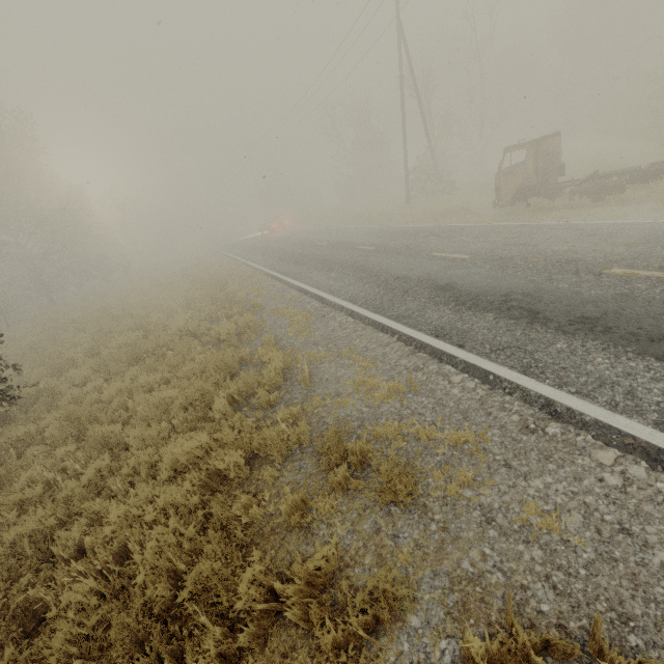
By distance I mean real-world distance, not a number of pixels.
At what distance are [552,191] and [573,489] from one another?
1288 cm

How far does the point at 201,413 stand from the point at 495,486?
4830mm

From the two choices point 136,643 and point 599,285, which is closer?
point 136,643

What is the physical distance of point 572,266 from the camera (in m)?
6.89

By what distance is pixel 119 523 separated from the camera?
3.89 meters

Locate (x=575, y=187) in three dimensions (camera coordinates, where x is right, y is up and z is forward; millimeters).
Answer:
(8645, 5143, 11797)

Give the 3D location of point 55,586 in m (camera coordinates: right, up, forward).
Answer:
(-3.02, -2.78, 3.62)

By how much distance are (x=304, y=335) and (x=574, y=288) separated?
218 inches

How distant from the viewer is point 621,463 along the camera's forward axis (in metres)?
3.20

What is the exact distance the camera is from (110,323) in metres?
14.3

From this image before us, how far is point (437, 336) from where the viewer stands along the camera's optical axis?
606 cm

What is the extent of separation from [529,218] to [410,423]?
37.7ft

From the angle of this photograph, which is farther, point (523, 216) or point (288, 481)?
point (523, 216)

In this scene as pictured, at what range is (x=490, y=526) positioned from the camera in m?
3.05

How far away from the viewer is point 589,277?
246 inches

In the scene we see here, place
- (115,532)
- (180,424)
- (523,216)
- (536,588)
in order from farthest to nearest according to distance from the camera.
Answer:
(523,216) > (180,424) > (115,532) > (536,588)

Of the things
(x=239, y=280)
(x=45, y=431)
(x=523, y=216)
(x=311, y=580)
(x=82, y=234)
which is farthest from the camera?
(x=82, y=234)

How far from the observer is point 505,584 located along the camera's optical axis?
2.63 m
